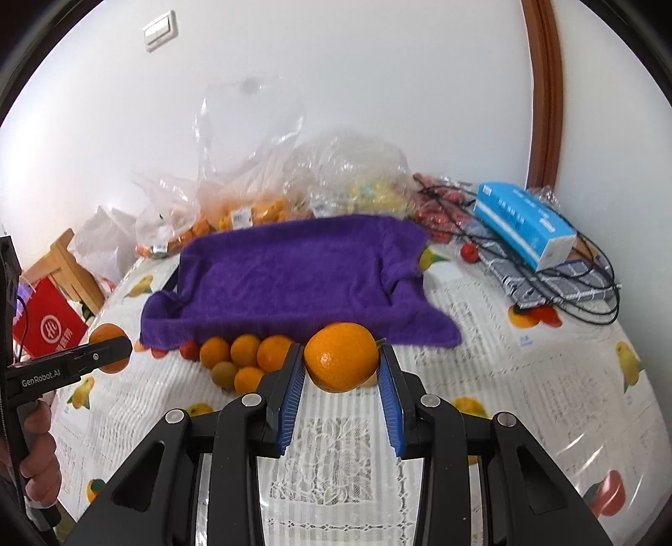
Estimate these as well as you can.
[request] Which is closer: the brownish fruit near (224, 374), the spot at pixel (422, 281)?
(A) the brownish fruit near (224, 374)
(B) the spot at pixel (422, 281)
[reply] A
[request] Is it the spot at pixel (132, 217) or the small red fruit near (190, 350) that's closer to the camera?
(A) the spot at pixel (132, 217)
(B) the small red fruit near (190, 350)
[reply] B
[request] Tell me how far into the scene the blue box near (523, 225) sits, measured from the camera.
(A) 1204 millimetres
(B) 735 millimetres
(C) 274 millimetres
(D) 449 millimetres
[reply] C
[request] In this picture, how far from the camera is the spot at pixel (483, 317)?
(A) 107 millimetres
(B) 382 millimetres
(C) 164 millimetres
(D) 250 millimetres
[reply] D
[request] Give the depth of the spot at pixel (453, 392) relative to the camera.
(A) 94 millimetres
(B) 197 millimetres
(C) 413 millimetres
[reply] B
